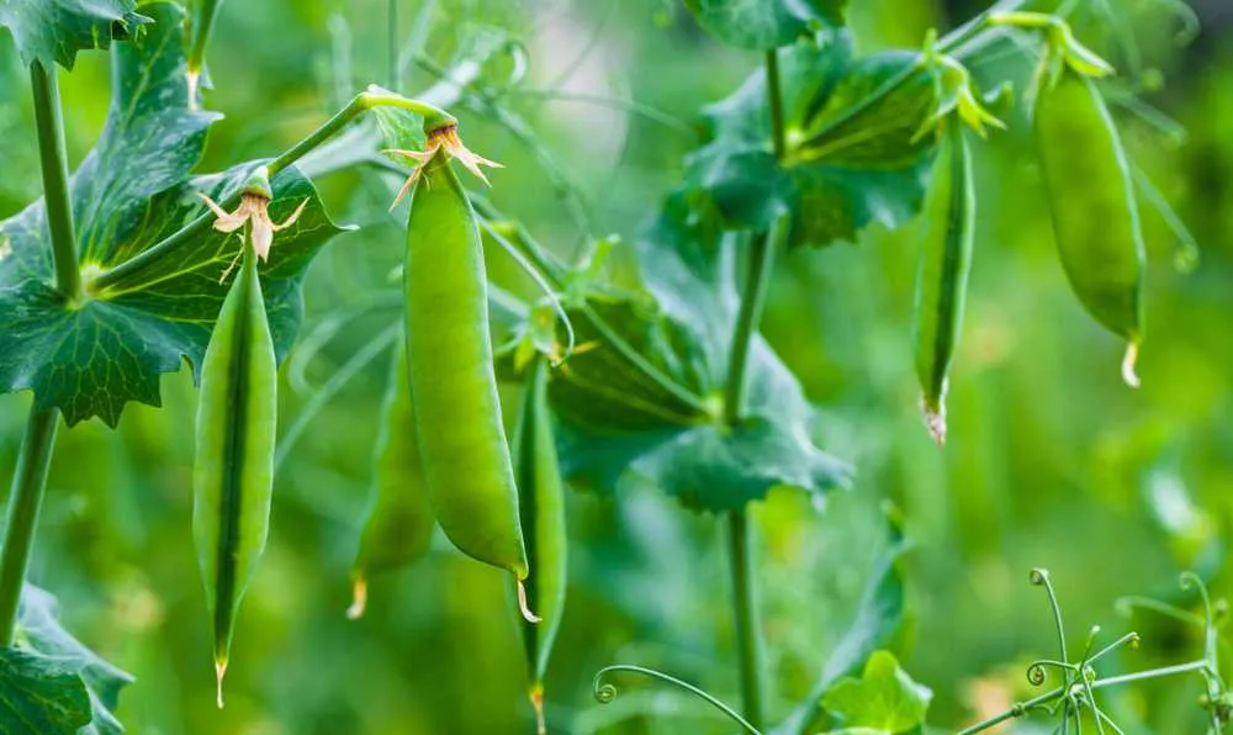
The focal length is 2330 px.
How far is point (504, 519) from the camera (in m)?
0.356
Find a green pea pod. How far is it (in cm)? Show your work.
Pixel: (233, 455)
Edge pixels: (218, 703), (248, 244)
Span in pixels = √((248 - 218)² + (703 - 244)²) = 460 px
Physical span ≈ 6.8 cm
Depth = focal length × physical span / span in pixels = 2330 × 6.8 / 460 = 34.4 cm
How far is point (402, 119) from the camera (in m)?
0.353
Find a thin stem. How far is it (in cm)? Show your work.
Pixel: (273, 168)
Edge pixels: (90, 286), (418, 101)
Span in pixels = √((418 - 90)² + (286 - 101)²) = 377 px
Physical span ≈ 5.7 cm
Depth = focal length × physical span / span in pixels = 2330 × 5.7 / 377 = 35.2 cm
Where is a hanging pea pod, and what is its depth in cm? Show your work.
Pixel: (459, 366)
Edge pixels: (429, 133), (525, 614)
Span in pixels = √((525 - 429)² + (614 - 133)²) = 490 px
Physical span ≈ 7.4 cm
Depth = focal length × physical span / span in pixels = 2330 × 7.4 / 490 = 35.2 cm
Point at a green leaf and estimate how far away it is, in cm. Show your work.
Pixel: (694, 360)
Edge pixels: (638, 244), (736, 506)
Span in pixels = √((736 - 638)² + (506 - 244)²) = 280 px
Physical span ≈ 5.9 cm
Depth = focal length × physical span / span in pixels = 2330 × 5.9 / 280 = 49.1 cm
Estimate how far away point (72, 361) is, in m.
0.387
